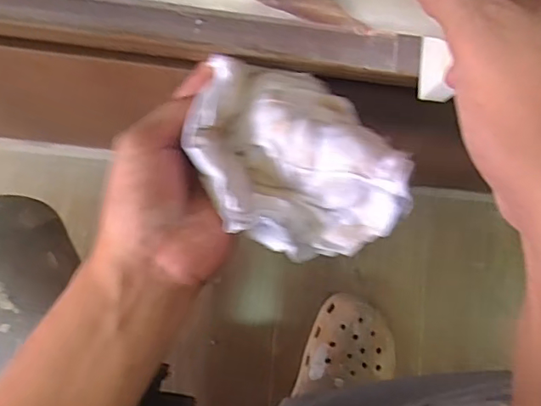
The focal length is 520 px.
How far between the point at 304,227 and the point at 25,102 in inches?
15.90

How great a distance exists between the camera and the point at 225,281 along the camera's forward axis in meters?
0.704

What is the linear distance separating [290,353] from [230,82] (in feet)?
1.525

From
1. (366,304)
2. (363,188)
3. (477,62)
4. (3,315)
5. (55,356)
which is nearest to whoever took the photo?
(477,62)

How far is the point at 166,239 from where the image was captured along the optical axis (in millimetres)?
289

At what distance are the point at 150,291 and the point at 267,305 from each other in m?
0.431

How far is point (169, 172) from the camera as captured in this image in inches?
11.83

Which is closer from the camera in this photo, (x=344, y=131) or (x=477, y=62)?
(x=477, y=62)

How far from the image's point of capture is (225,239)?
0.994 ft

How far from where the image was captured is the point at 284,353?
69.3 centimetres

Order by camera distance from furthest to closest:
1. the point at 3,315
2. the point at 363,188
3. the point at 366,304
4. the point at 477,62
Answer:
the point at 366,304, the point at 3,315, the point at 363,188, the point at 477,62

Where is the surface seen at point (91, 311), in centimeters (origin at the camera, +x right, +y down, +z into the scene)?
(-9.5, 5.7, 27.5)

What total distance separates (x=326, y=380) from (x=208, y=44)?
449mm

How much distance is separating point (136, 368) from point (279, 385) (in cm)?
44.1

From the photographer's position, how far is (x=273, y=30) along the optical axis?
330 mm

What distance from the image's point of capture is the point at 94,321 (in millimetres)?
274

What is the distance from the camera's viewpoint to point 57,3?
32.1 cm

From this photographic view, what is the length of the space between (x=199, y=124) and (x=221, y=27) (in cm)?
7.0

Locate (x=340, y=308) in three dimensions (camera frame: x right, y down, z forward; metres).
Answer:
(0.091, 0.138, 0.676)

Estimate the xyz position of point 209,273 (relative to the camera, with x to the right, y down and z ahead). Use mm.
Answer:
(-35, 41, 299)

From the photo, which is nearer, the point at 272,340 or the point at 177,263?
the point at 177,263

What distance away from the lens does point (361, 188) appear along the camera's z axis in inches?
12.05

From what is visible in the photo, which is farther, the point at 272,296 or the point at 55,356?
the point at 272,296
